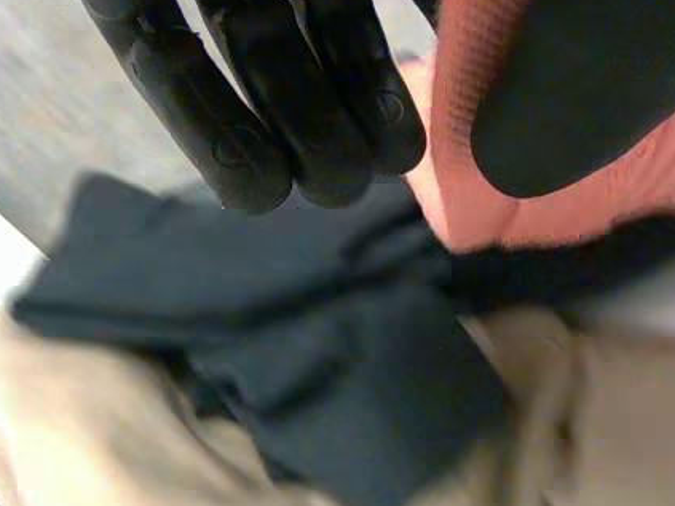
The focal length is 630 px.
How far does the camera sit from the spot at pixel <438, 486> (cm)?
17.7 centimeters.
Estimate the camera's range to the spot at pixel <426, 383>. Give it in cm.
19.4 centimeters.
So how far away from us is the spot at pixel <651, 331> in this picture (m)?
0.180 meters.
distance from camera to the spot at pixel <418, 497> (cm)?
17.8 centimeters.
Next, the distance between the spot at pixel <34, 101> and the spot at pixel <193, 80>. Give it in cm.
54.1 centimeters.
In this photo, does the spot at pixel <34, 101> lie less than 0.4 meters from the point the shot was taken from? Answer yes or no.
No.
